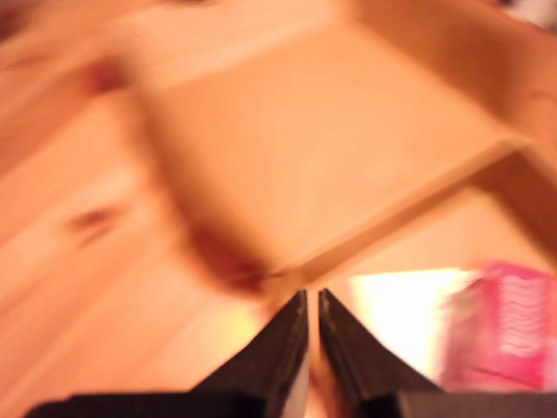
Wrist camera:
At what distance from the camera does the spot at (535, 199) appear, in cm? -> 31.4
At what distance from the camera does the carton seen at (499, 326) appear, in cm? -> 26.3
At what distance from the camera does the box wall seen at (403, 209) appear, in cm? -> 31.0
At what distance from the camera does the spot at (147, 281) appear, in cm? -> 32.7
